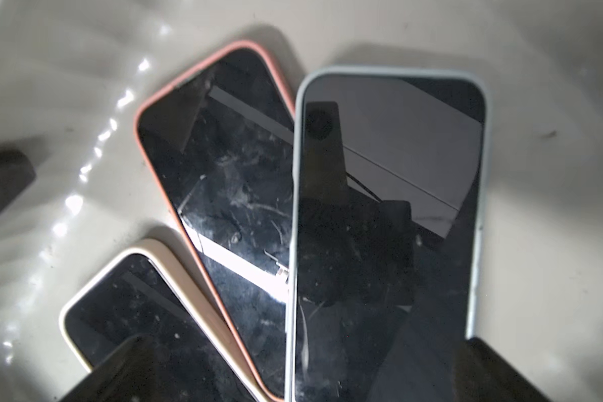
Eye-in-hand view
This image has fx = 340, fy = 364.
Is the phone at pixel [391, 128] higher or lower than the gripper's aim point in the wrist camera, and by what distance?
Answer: up: 41 mm
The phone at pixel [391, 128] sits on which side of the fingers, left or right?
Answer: right
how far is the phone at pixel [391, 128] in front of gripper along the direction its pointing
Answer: 58 mm
